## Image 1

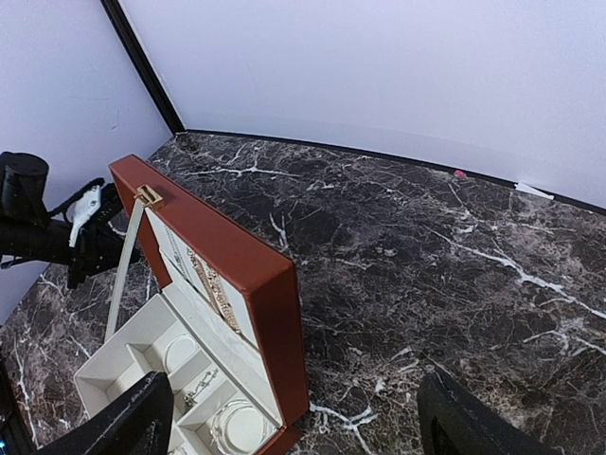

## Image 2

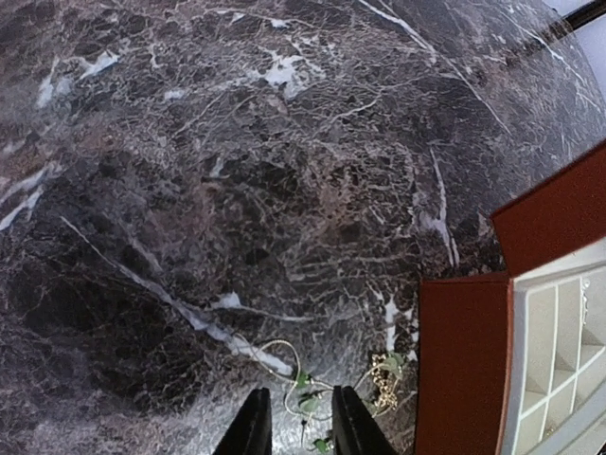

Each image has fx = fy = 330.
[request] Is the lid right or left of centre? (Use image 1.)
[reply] left
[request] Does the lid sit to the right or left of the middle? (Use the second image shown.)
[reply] right
